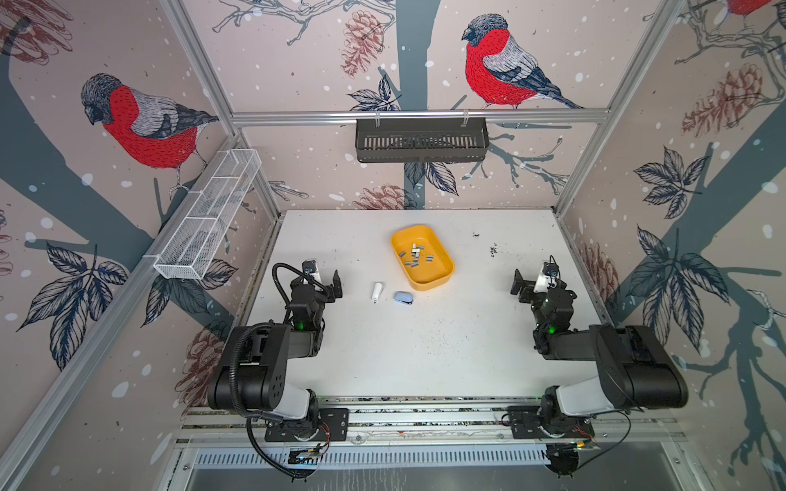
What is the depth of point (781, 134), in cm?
54.1
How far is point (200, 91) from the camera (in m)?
0.85
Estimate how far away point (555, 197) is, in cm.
122.7
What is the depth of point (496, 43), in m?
0.82
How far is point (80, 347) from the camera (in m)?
0.52
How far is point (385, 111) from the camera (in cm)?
96.3
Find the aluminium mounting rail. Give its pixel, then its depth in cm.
(458, 431), 74.3 cm
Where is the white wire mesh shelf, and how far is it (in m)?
(189, 250), 0.719 m
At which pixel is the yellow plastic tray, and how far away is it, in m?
(425, 262), 1.072 m
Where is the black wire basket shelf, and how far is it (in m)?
(389, 142), 1.080 m
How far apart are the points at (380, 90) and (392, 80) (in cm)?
4.8
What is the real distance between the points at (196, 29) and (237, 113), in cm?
22.5
